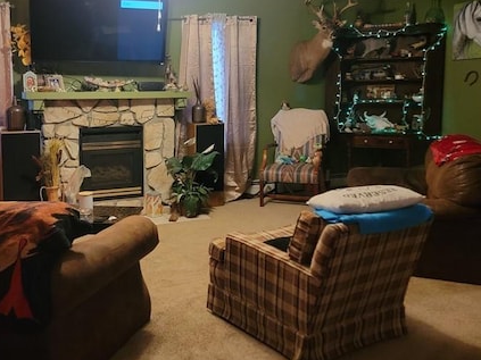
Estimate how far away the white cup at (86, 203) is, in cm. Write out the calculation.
Endpoints: (86, 191), (87, 218)
Physical size ≈ 23.6 cm
Size in the image = √((87 - 86)² + (218 - 191)²) = 27 px
Focal length ≈ 490 px
Distance from the camera = focal length × physical size / size in the image = 490 × 23.6 / 27 = 428.3 cm
